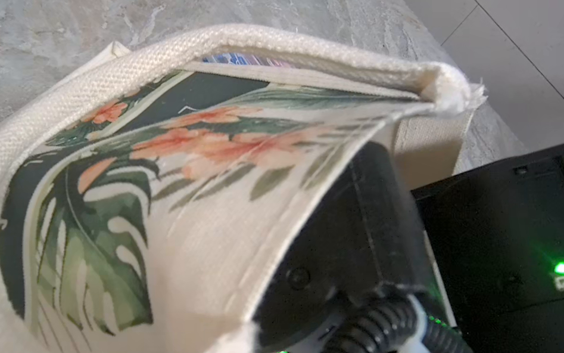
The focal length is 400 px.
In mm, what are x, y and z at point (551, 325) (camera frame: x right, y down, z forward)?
(77, 42, 133)

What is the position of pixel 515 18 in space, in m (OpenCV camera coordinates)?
(0.360, -0.228, 0.804)

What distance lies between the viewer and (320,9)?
0.674 metres

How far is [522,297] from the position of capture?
139 millimetres

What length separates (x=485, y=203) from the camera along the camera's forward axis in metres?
0.158

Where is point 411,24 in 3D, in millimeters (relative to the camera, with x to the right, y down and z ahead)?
(195, -221, 762)

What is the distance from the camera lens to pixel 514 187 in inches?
6.17

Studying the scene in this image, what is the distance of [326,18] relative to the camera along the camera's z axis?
0.668m

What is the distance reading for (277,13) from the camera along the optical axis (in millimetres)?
622

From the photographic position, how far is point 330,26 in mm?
663

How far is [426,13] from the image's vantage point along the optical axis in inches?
35.42

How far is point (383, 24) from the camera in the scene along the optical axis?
0.727 m

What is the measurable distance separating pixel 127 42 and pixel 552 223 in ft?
1.471
